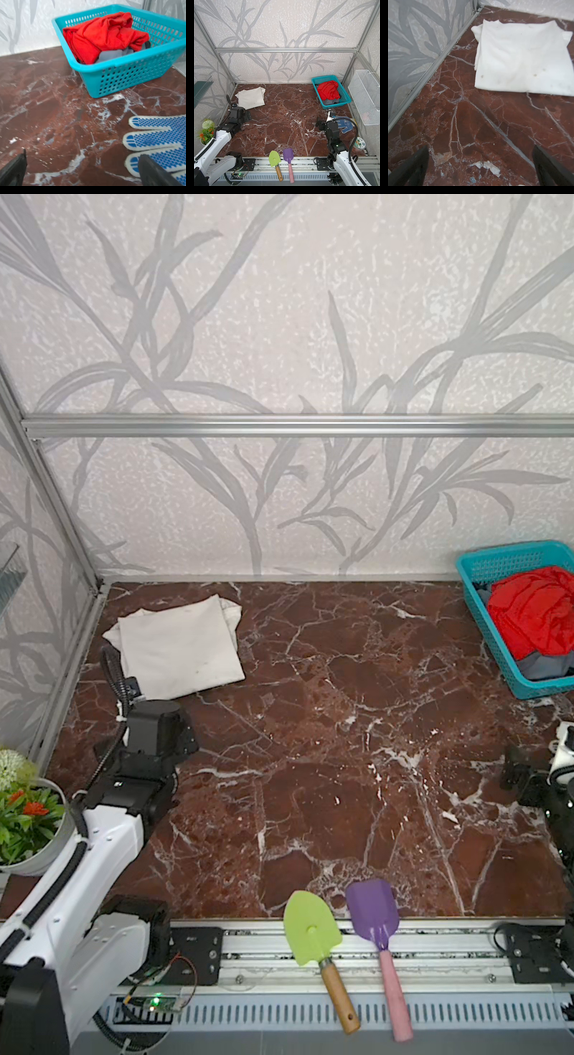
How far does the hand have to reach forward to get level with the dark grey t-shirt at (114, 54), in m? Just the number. 0.174
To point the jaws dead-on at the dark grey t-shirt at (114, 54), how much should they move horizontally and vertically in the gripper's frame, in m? right: 0.070, up: 0.052
